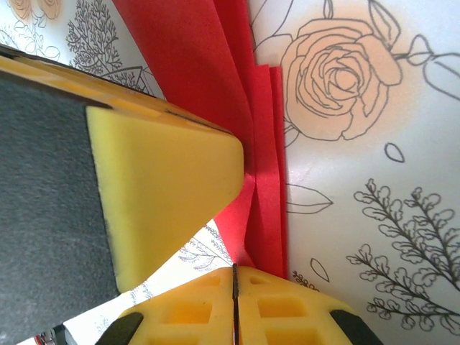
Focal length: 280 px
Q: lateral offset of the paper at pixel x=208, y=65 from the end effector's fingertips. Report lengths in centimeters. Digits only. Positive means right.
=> -0.8
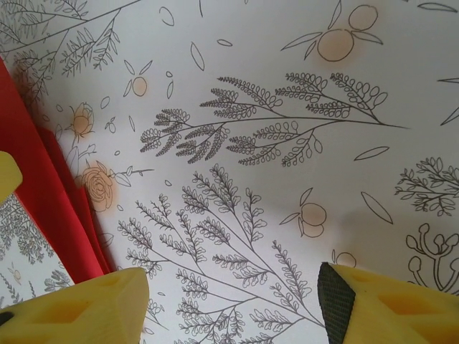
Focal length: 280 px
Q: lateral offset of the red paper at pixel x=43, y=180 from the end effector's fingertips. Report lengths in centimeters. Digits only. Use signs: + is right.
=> -11.4
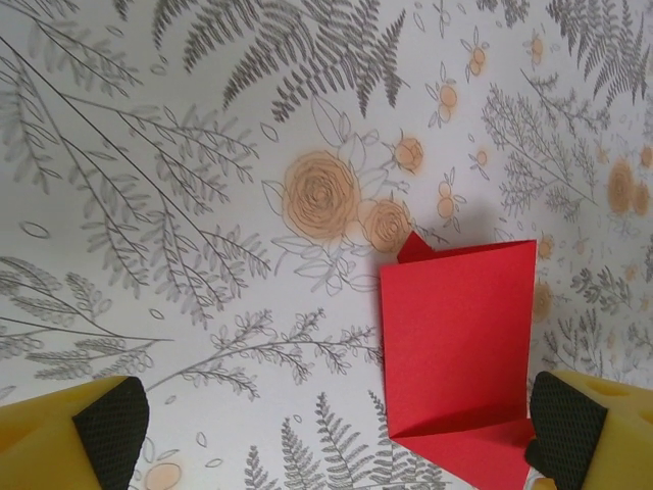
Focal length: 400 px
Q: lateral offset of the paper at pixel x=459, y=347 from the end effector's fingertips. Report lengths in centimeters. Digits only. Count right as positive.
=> +6.6
